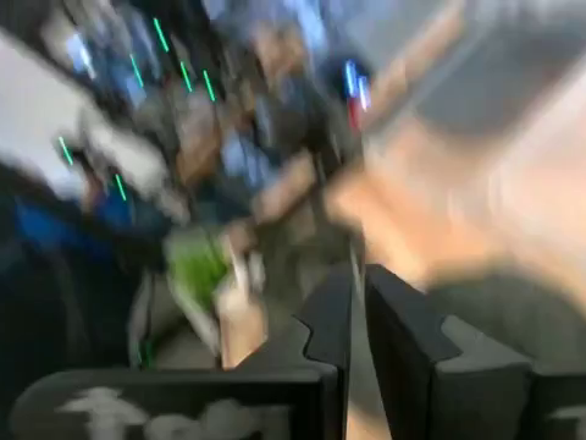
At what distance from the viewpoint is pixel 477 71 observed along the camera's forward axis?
0.588 m

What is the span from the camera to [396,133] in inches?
26.01

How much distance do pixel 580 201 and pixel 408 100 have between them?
39.0cm

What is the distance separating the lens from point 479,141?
50.7cm

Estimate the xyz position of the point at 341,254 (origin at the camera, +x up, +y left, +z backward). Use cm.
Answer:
(-4.9, -7.0, -56.2)

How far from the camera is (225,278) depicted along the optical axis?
0.734 metres

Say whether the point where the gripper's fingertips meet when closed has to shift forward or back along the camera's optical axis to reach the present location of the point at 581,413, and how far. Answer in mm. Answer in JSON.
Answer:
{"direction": "back", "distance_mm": 75}

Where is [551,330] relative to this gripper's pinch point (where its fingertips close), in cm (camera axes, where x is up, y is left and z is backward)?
(-7.7, -20.4, -21.4)

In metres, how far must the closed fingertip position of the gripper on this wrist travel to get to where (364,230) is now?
0.484

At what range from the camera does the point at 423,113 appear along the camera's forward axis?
636mm

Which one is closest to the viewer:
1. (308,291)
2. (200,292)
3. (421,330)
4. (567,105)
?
(421,330)

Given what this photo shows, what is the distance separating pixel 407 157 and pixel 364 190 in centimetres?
8.6

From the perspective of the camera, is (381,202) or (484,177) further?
(381,202)

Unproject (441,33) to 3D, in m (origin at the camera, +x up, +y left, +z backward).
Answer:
(0.349, -0.278, -0.715)

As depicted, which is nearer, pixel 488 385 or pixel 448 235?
pixel 488 385

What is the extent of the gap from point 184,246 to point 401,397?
27.41 inches

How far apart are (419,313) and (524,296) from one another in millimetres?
347

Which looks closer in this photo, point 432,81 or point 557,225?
point 557,225

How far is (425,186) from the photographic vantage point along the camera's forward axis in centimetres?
53.5

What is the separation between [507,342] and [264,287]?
397mm

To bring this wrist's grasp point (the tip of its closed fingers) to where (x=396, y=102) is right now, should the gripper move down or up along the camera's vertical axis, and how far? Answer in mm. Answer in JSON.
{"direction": "up", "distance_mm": 237}

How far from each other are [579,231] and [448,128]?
0.869 ft

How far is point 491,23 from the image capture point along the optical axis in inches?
24.87

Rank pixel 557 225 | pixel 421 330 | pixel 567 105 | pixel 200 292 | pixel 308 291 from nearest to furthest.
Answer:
1. pixel 421 330
2. pixel 557 225
3. pixel 567 105
4. pixel 308 291
5. pixel 200 292

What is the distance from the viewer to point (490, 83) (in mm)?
553

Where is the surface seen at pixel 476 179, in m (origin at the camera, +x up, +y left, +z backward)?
(0.051, -0.230, -0.476)

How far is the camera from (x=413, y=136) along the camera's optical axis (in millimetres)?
620
